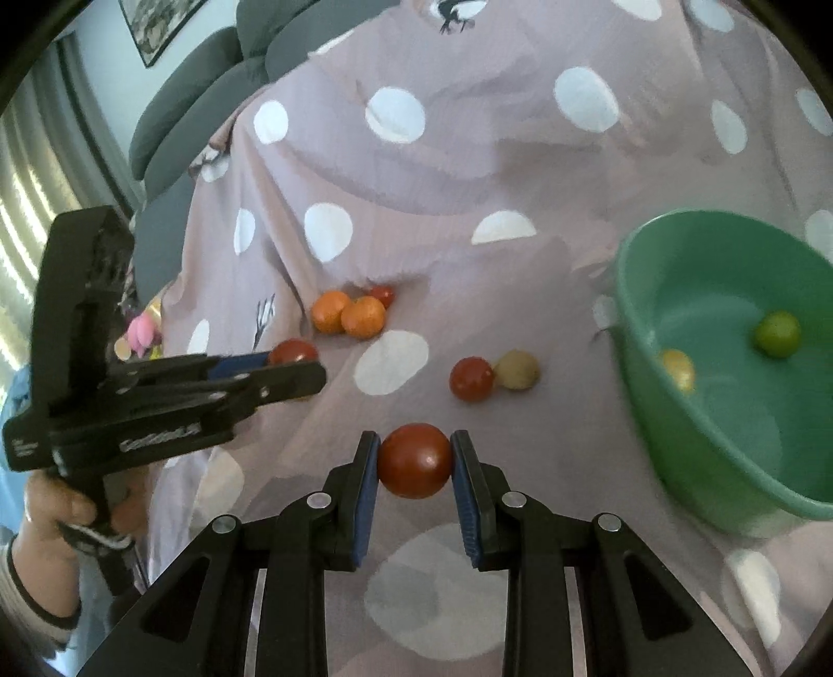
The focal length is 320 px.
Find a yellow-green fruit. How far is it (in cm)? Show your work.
Pixel: (516, 370)
Opposite edges: (493, 370), (540, 370)
Size in pixels = 540 - 493 = 47 px
Physical size: about 2.8 cm
Depth = focal length * physical size / size in pixels = 320 * 2.8 / 47 = 19.1 cm
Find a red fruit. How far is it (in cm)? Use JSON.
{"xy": [287, 351], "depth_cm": 17.0}
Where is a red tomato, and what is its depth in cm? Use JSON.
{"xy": [415, 461], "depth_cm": 10.2}
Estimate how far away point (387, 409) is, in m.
0.226
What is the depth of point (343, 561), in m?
0.063
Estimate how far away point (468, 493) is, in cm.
8.1
